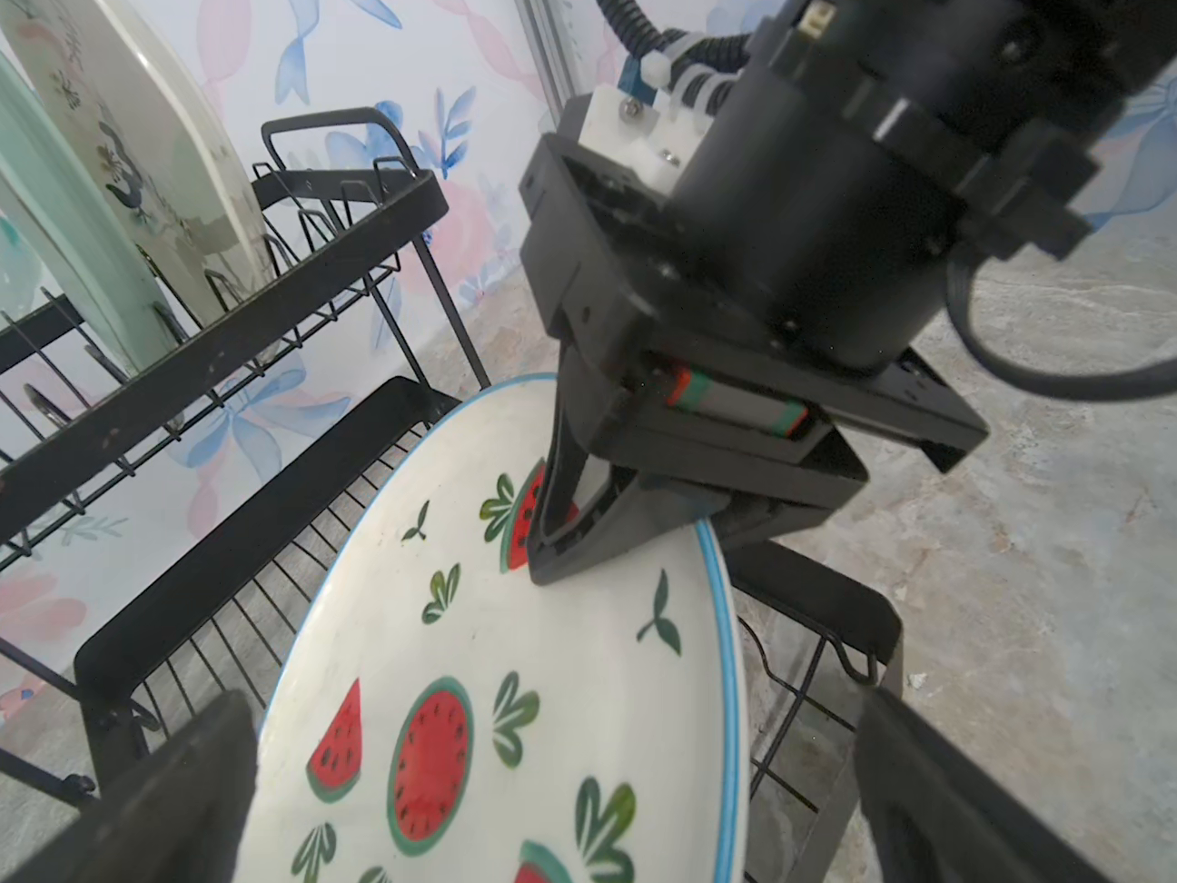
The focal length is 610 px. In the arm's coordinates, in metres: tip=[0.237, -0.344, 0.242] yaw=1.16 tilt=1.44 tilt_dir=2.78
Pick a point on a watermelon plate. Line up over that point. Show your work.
Watermelon plate: pixel (499, 709)
Where the gripper would land: (630, 846)
Gap right in the image ≈ -0.039 m
Gap up in the image ≈ 0.041 m
Image right, in the arm's axes = (cos(yaw), sin(yaw)) = (cos(1.16), sin(1.16)) = (0.399, 0.917)
Image up, in the arm's axes = (-sin(yaw), cos(yaw)) = (-0.917, 0.399)
Move = gap right × image right + gap up × image up = -0.039 × (0.399, 0.917) + 0.041 × (-0.917, 0.399) = (-0.053, -0.019) m
Target = tip + move = (0.237, -0.344) + (-0.053, -0.019) = (0.184, -0.363) m
Length of the move = √((-0.053)² + (-0.019)²) = 0.056 m
Lined up before the move (within 0.02 m)? 0.056 ≥ 0.02, so no
